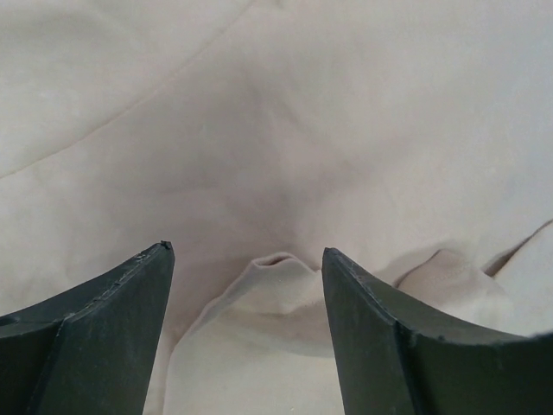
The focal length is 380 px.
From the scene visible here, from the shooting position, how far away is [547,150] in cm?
23.4

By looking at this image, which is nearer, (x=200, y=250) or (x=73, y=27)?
(x=73, y=27)

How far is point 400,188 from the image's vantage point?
21.0 cm

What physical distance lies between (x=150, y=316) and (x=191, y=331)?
78mm

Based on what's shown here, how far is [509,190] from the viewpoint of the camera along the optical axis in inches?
9.15

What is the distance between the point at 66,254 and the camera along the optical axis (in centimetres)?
16.8

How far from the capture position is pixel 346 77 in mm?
188

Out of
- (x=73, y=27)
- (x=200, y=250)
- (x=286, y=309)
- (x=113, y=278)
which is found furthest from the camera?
(x=286, y=309)

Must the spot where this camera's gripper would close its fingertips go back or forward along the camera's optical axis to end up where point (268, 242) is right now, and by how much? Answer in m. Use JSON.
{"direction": "forward", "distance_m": 0.046}

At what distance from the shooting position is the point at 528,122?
0.225 m

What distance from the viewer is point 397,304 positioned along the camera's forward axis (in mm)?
89

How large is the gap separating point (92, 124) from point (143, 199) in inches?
1.56

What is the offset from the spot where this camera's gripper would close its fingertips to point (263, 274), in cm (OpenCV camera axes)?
(0.6, 1.5, 4.2)

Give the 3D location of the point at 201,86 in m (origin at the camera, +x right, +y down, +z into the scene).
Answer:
(-0.034, -0.055, 0.169)

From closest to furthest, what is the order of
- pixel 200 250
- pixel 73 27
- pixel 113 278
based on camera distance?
pixel 113 278 < pixel 73 27 < pixel 200 250

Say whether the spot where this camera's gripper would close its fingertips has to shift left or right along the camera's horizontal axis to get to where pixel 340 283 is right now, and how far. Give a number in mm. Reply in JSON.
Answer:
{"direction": "right", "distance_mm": 32}

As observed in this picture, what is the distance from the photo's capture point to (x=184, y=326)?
0.192 m

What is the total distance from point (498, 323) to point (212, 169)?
6.89 inches

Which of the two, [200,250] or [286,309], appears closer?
[200,250]

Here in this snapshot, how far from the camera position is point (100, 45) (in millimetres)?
154

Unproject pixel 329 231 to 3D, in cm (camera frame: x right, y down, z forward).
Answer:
(2.8, 1.3, 20.3)

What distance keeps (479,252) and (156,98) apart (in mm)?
208

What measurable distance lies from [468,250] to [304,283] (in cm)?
10.9

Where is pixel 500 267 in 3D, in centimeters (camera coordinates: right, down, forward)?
(14.4, 3.9, 24.5)

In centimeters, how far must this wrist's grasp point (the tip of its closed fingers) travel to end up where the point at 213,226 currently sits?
4.2

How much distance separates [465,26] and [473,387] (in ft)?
0.669
